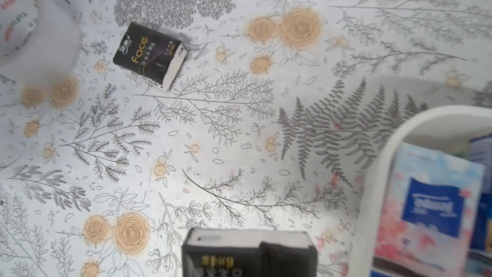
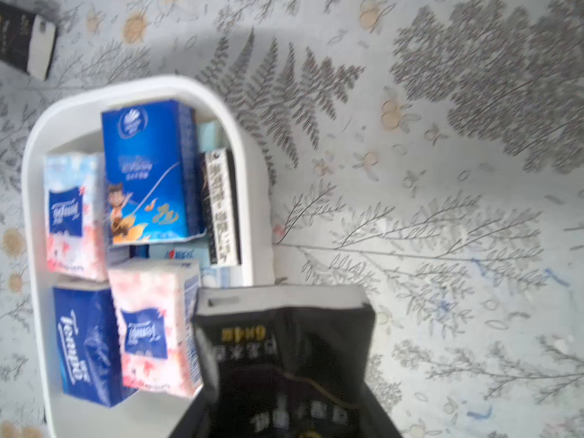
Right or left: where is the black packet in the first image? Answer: left
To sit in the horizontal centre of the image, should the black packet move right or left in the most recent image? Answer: right
